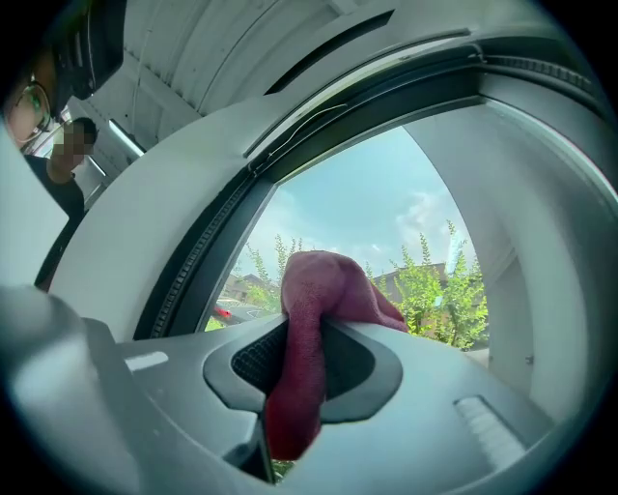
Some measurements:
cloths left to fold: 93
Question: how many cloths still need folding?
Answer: There are 93 cloths left to fold.

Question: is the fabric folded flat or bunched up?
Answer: bunched up and draped

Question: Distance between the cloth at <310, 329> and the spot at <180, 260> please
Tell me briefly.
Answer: roughly 13.9 inches

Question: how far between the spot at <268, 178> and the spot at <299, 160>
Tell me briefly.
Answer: approx 5.4 inches

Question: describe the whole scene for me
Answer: A wide fisheye view looks past a pale grey gripper with a reddish-pink cloth bunched at its middle. Behind it, a dark-framed opening shows green bushes and a blue sky with some cloud. Two people are partly visible at the upper left, under a pale ceiling.

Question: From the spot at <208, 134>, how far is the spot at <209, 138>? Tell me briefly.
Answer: 0.7 inches

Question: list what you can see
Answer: A reddish-pink cloth, grey and black gripper parts, a dark frame, green bushes, sky, and two people at the left edge.

